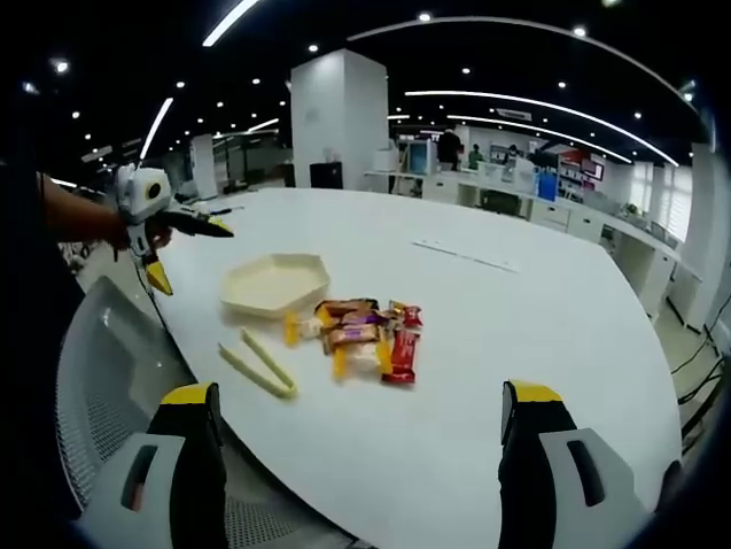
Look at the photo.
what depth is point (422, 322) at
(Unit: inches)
~14.2 in

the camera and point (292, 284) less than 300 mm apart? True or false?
false

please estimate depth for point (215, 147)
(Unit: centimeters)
~461.7 cm

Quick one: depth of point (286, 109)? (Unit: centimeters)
~439.4 cm

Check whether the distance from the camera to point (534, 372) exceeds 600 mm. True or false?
false

